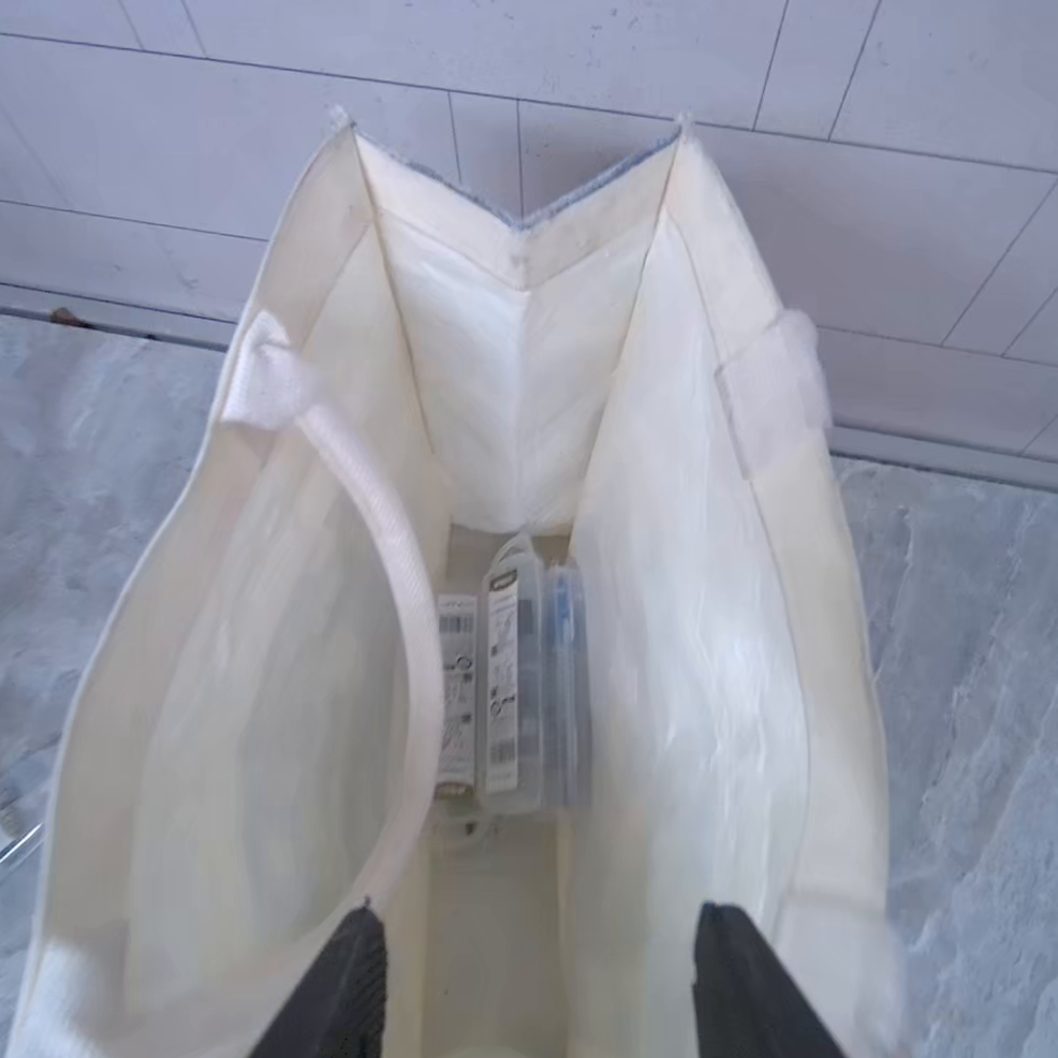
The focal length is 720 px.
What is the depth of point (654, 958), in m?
0.268
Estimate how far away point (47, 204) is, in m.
0.508
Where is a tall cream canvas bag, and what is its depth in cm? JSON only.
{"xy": [558, 373], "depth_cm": 30.8}
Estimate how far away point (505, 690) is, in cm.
38.8
